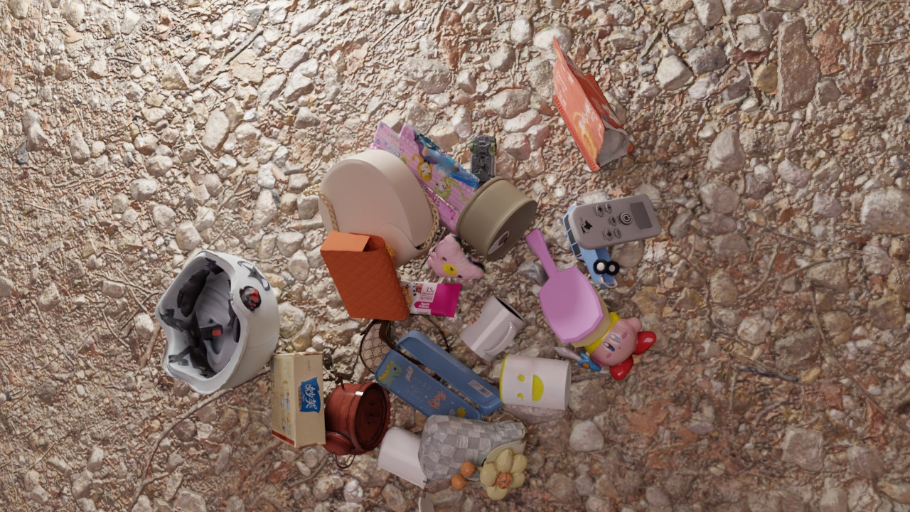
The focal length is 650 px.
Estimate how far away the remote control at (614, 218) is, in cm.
105.2
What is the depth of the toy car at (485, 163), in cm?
116.6
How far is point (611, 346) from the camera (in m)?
1.014
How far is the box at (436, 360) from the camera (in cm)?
110.0
